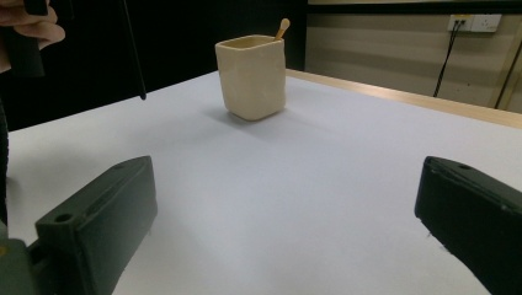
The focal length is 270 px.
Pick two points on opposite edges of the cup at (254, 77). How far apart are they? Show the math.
Actual span ~ 9.7 cm
Opposite edges: (220, 80), (284, 75)
Span in pixels = sqrt((284 - 220)**2 + (80 - 75)**2) = 64 px
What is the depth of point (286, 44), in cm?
131.0
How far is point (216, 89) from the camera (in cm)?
56.0
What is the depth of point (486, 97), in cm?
122.9
